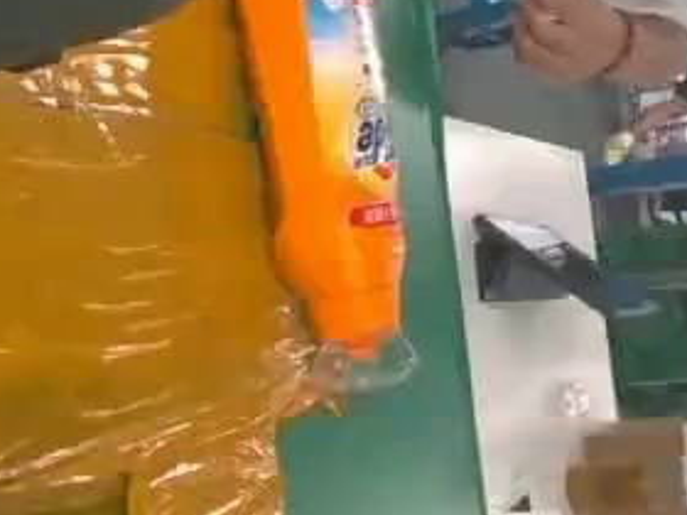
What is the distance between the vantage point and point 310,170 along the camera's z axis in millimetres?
573

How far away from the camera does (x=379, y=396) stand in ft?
2.40

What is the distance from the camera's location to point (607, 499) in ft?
3.68

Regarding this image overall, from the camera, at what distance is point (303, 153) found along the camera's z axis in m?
0.57

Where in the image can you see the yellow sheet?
[15,332]
